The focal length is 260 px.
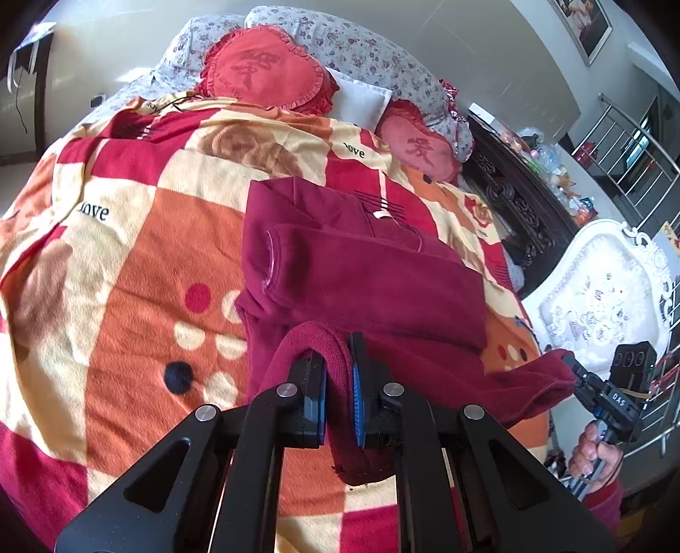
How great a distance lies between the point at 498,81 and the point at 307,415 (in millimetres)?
1823

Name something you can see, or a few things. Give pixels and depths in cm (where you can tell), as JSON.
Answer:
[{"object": "white chair", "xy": [594, 288]}, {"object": "patterned blanket", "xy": [128, 263], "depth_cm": 20.2}, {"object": "dark carved cabinet", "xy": [510, 200], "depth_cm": 102.8}, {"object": "dark red sweater", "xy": [360, 276], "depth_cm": 30.3}]

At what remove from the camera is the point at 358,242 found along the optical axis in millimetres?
311

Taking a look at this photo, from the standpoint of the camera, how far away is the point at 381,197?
0.509 m

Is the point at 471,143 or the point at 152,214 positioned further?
the point at 471,143

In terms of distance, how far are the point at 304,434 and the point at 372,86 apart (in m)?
0.976

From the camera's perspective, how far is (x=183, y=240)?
252mm

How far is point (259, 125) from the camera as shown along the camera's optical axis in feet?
1.226

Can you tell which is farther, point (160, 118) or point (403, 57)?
point (403, 57)

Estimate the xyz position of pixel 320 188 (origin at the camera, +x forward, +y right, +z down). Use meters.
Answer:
(0.334, -0.020, -0.120)

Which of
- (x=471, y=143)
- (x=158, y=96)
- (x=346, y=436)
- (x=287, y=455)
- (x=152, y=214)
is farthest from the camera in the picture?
(x=471, y=143)

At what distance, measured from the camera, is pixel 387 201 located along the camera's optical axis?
0.510m

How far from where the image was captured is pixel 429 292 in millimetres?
341

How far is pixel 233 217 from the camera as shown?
0.285 meters

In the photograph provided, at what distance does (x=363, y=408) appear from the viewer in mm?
72

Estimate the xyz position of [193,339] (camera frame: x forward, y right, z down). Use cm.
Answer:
(21.1, -13.2, 5.6)

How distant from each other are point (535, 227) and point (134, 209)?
1.329 m

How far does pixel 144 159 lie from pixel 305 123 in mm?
352
